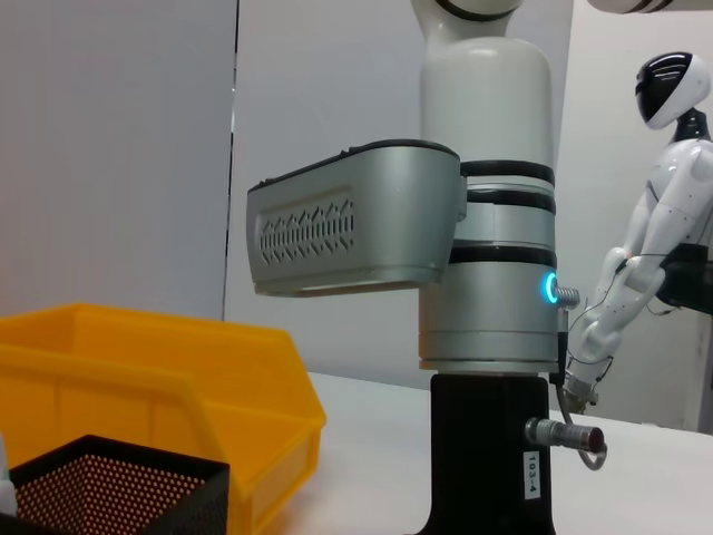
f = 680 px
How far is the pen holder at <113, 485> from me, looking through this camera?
Depth: 30 cm.

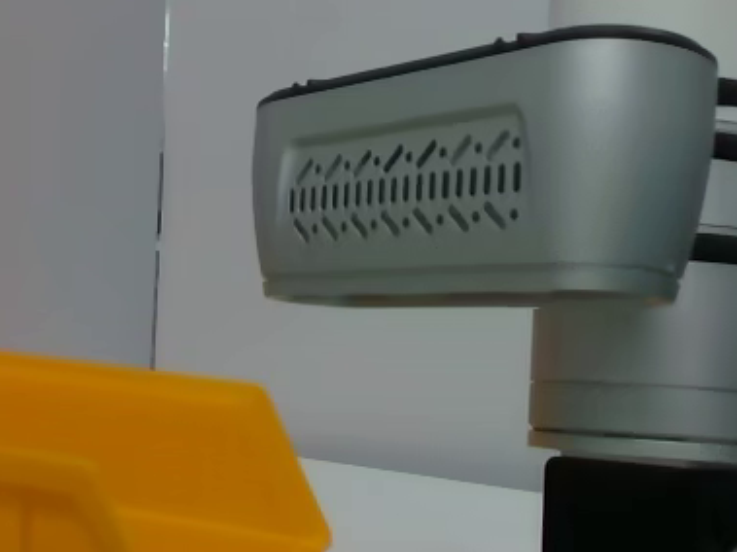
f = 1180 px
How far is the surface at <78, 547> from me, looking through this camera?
Depth: 37 cm.

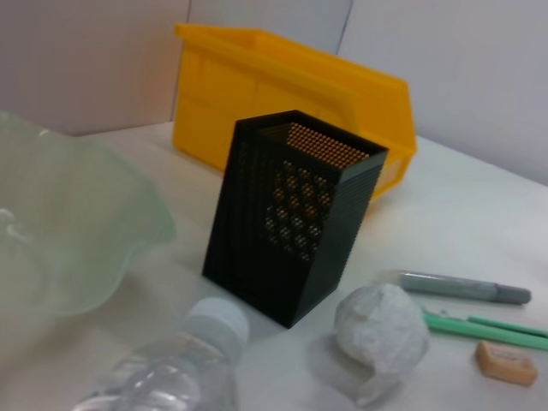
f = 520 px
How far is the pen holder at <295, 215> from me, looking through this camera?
Depth: 29 cm.

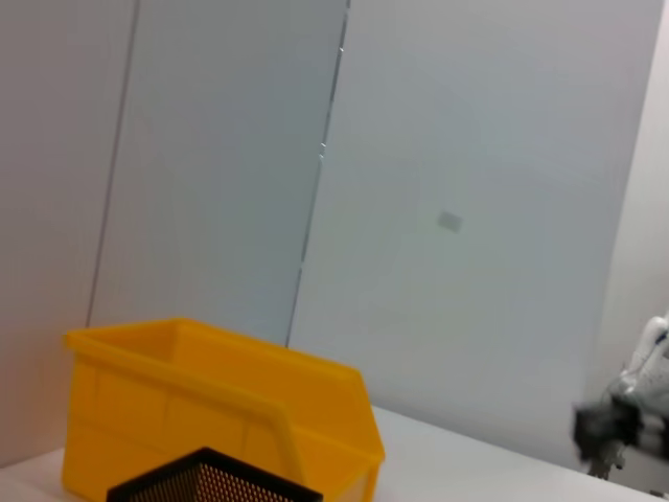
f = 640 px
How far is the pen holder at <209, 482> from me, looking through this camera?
Depth: 33 cm.

